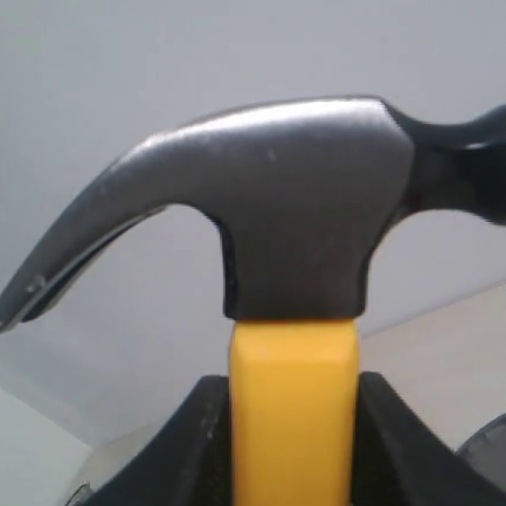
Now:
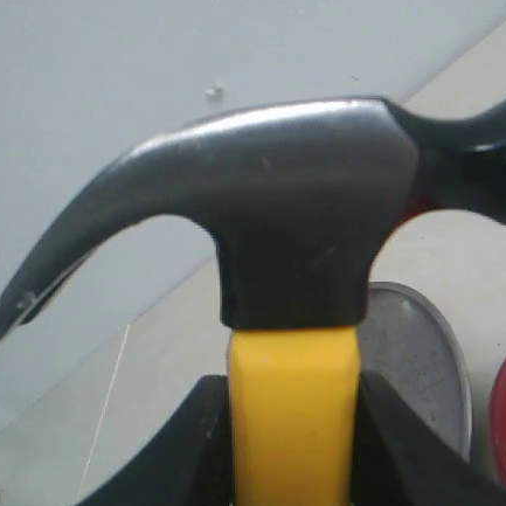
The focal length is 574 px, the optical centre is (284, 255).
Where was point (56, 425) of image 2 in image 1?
hidden
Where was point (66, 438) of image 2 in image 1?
hidden
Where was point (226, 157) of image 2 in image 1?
moved
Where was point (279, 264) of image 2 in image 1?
moved
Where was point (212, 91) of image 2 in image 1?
hidden
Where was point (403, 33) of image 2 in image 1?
out of view
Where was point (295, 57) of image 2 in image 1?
out of view
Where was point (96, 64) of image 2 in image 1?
hidden
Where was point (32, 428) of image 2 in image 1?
hidden
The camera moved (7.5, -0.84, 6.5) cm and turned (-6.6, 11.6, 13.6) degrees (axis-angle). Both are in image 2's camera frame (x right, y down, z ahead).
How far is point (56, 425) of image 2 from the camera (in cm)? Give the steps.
Same point in image 1: hidden, so can't triangulate
Depth ≈ 104.6 cm
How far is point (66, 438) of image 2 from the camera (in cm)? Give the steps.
Same point in image 1: hidden, so can't triangulate
Depth ≈ 95.6 cm
